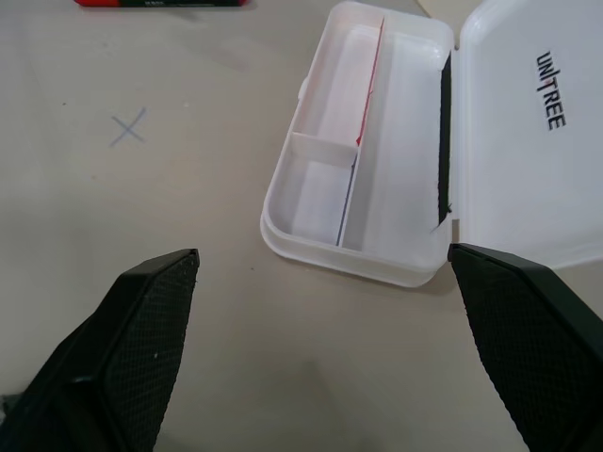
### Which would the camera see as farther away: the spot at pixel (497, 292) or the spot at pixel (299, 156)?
the spot at pixel (299, 156)

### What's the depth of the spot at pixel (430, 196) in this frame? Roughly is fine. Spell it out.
two hundred seven millimetres

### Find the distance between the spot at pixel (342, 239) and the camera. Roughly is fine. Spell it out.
one hundred eighty-five millimetres

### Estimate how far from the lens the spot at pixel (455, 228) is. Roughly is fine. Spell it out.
one hundred ninety-four millimetres

